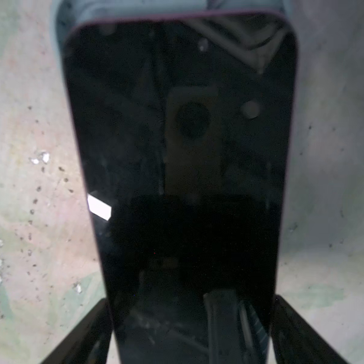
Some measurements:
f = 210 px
> Are you pointing at the pale case at 57,31 closely enough that the miss is under 1.9 inches? Return a boolean.
False
> I need the approach-axis distance from the fingertips to the pale case at 57,31. In inches, please. Number only.
1.0
